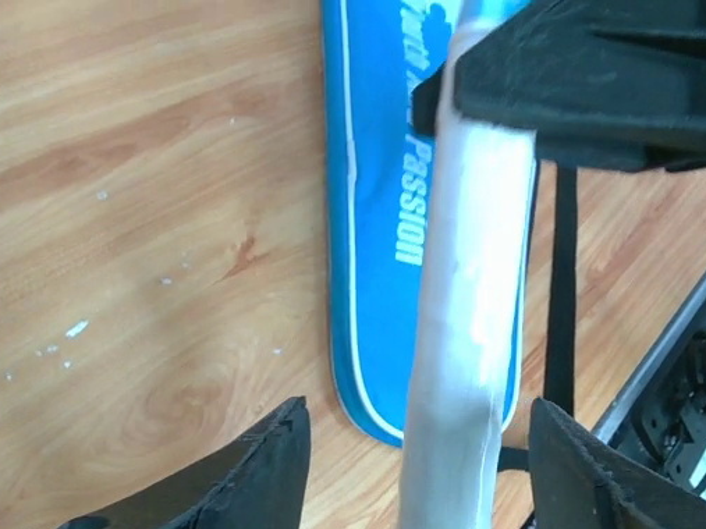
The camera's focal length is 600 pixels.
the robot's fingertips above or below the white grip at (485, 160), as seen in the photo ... below
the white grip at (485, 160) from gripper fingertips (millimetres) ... 63
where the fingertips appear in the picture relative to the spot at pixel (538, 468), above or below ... above
